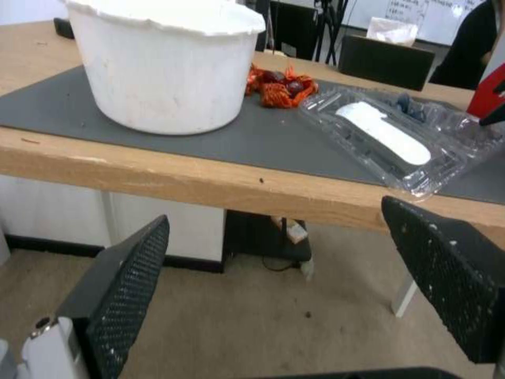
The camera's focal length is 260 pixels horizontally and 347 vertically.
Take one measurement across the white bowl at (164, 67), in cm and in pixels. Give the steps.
Real size ≈ 17.6 cm
Edge pixels: (83, 67), (250, 67)
Apparent size = 250 − 83 = 167 px
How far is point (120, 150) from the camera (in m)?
0.245
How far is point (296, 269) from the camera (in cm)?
126.1
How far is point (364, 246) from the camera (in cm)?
145.7
